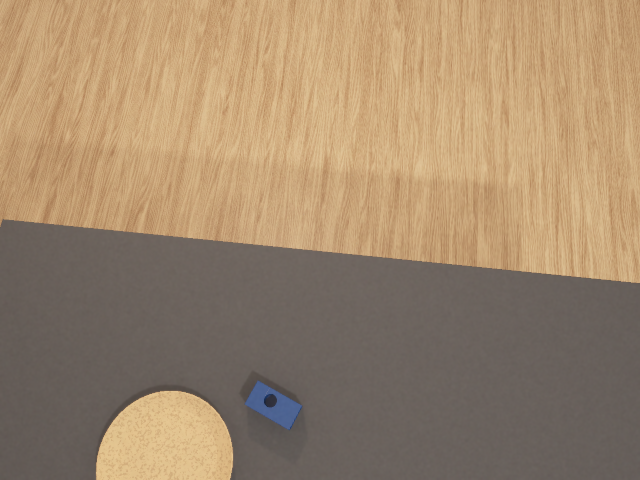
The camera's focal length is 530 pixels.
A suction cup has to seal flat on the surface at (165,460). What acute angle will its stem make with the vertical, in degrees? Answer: 0
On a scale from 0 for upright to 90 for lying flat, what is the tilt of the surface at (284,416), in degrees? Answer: 90
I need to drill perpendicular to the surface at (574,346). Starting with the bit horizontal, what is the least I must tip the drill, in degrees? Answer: 90
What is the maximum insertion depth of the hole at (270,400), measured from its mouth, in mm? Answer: 22
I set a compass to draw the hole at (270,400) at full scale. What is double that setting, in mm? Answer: 17
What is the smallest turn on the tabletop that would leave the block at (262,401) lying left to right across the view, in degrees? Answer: 28
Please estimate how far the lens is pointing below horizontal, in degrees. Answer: 71
